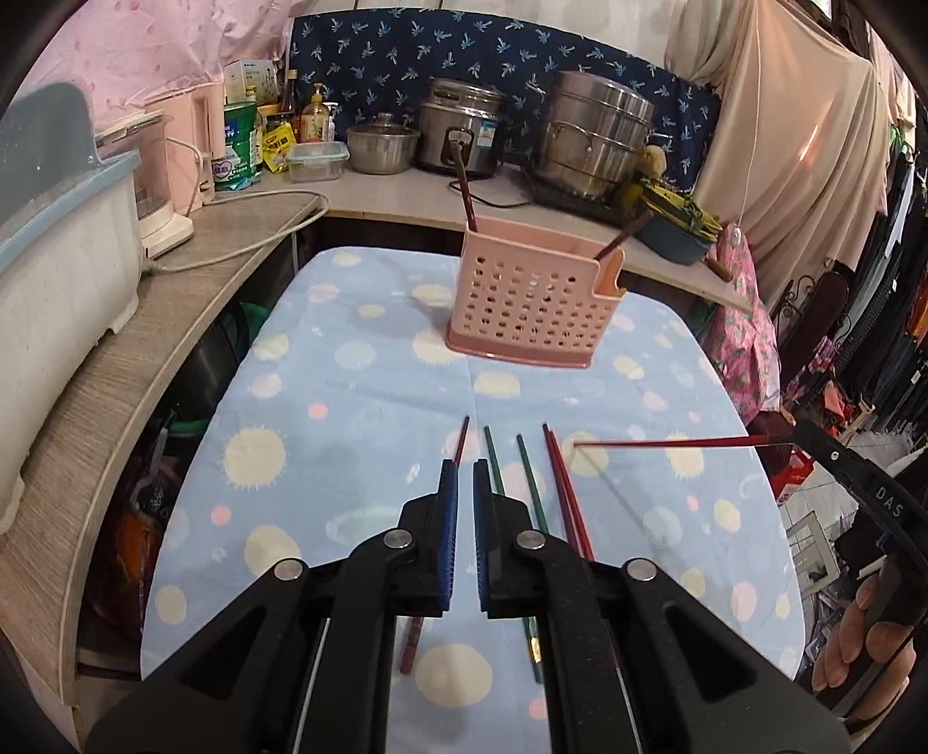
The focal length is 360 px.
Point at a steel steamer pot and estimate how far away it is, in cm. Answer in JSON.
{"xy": [459, 111], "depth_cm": 68.7}
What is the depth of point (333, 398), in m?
0.336
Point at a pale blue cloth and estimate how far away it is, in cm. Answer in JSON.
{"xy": [333, 425], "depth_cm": 31.4}
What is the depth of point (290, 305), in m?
0.422
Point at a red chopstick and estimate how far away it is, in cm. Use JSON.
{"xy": [410, 648], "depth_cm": 19.6}
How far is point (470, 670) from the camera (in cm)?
18.9
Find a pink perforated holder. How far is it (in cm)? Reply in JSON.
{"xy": [536, 299], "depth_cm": 36.1}
